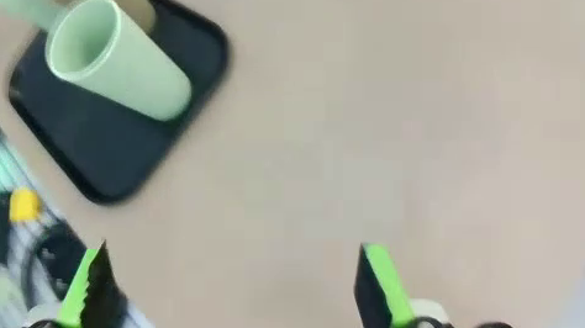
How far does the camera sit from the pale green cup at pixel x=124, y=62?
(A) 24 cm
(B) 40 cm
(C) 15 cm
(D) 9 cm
B
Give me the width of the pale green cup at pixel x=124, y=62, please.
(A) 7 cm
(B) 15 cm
A
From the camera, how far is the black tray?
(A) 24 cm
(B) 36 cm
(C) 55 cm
C
